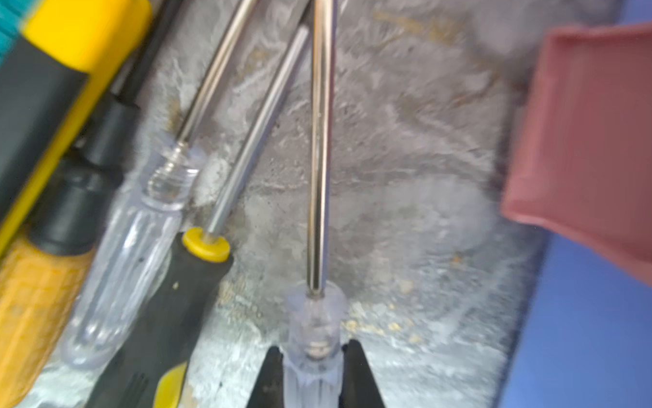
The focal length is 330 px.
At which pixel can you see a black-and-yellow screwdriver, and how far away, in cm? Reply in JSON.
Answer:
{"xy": [158, 344], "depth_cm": 9.2}

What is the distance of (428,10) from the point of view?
0.289 feet

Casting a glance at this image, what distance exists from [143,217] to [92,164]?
0.060 ft

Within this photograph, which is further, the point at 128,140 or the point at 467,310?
the point at 467,310

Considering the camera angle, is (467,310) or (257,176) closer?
(257,176)

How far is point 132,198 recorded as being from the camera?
86mm

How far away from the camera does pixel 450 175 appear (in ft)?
0.339

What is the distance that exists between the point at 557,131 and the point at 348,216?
0.192ft

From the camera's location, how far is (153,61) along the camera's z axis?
8.4 centimetres

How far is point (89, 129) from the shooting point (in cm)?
8.0

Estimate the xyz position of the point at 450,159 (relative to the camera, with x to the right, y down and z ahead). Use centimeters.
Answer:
(3.8, -1.3, 10.2)

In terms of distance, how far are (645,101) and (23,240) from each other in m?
0.144

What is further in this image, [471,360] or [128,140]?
[471,360]

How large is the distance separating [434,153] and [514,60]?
33 mm

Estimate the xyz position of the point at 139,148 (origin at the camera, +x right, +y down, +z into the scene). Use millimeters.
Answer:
(-56, -16, 93)

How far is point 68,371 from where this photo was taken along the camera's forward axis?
0.374 ft

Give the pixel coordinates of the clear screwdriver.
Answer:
(316, 309)

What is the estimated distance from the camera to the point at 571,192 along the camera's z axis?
0.080m

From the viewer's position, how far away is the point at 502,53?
9.3cm
